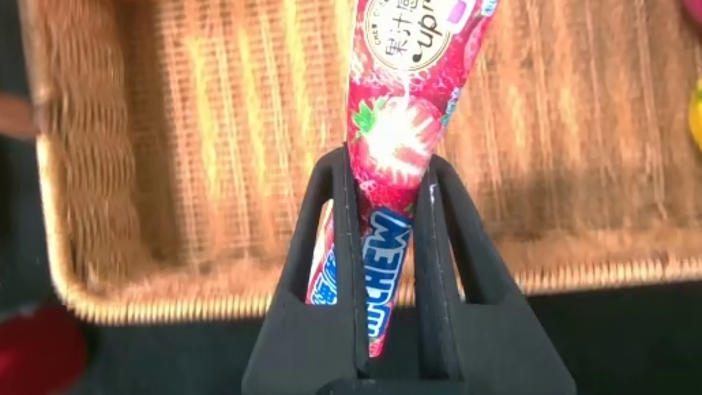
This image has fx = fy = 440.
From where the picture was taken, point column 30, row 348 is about 23.3 cm away.
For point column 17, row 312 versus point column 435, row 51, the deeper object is point column 17, row 312.
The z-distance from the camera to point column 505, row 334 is 7.6 cm.
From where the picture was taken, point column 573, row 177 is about 23.8 cm away.
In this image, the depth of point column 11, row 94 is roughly 26.7 cm.
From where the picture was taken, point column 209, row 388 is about 26.6 cm away.
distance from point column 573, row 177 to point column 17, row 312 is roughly 34.0 cm
